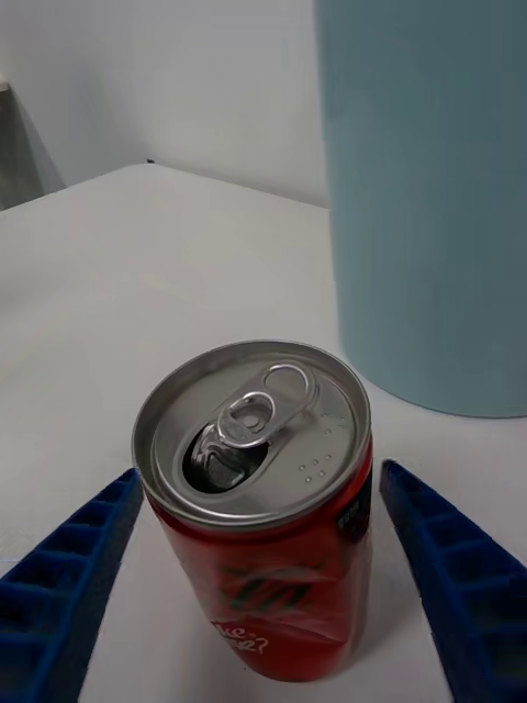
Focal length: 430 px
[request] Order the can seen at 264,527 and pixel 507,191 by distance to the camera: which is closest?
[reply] The can seen at 264,527
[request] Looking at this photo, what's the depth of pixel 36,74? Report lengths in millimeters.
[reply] 923 millimeters
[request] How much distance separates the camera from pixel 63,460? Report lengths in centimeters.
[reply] 23 centimeters
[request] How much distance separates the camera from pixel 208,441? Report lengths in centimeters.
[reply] 9 centimeters
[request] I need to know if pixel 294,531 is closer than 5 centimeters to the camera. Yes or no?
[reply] No
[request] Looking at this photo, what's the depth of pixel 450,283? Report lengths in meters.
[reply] 0.17 meters
